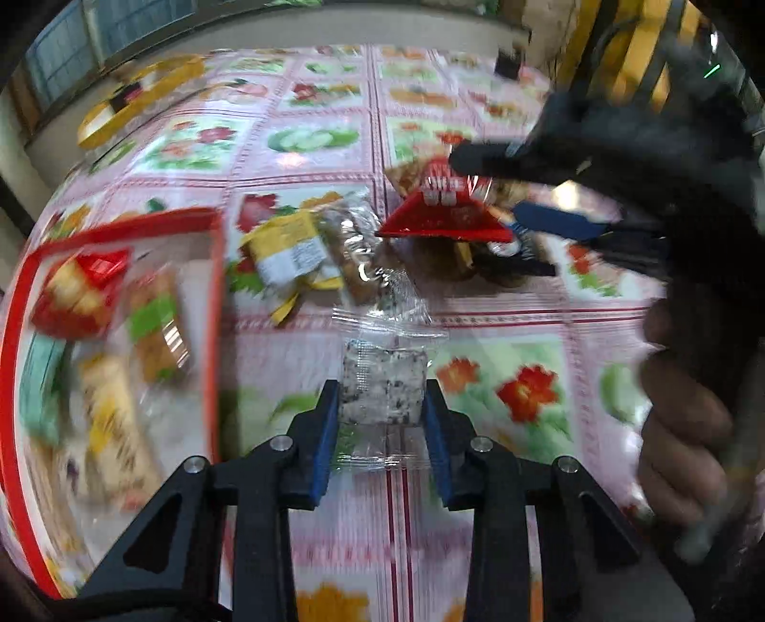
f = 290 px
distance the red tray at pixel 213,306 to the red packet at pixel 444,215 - 122 millimeters
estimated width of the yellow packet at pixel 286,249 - 42 millimeters
